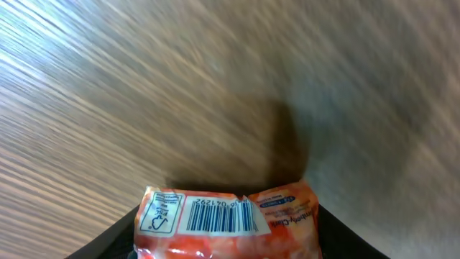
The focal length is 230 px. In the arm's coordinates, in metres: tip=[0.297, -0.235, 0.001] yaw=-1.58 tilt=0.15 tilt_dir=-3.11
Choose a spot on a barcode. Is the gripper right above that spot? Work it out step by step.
Barcode: pixel (218, 215)
Spot straight below the gripper: (228, 190)
Gap right in the picture: about -0.003 m
Gap up in the picture: about 0.017 m (as if seen from straight overhead; perspective puts the point's pixel below the landing spot)
Picture right, in the arm's axes = (cos(yaw), sin(yaw)) = (cos(-1.58), sin(-1.58)) = (-0.009, -1.000)
Picture up, in the arm's axes = (-sin(yaw), cos(yaw)) = (1.000, -0.009)
Move = gap right * picture right + gap up * picture up = -0.003 * (-0.009, -1.000) + 0.017 * (1.000, -0.009) = (0.017, 0.003) m
Goal = tip + move = (0.297, -0.235) + (0.017, 0.003) = (0.314, -0.232) m
Distance to move = sqrt(0.017^2 + 0.003^2) = 0.017 m
Lined up (within 0.02 m)? 0.017 < 0.02, so yes
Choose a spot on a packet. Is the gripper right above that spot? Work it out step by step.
Packet: pixel (230, 229)
Spot straight below the gripper: (228, 190)
Gap right in the picture: about 0.001 m
Gap up in the picture: about 0.017 m (as if seen from straight overhead; perspective puts the point's pixel below the landing spot)
Picture right, in the arm's axes = (cos(yaw), sin(yaw)) = (cos(-1.58), sin(-1.58)) = (-0.009, -1.000)
Picture up, in the arm's axes = (-sin(yaw), cos(yaw)) = (1.000, -0.009)
Move = gap right * picture right + gap up * picture up = 0.001 * (-0.009, -1.000) + 0.017 * (1.000, -0.009) = (0.017, -0.001) m
Goal = tip + move = (0.297, -0.235) + (0.017, -0.001) = (0.314, -0.236) m
Distance to move = sqrt(0.017^2 + (-0.001)^2) = 0.017 m
Lined up (within 0.02 m)? 0.017 < 0.02, so yes
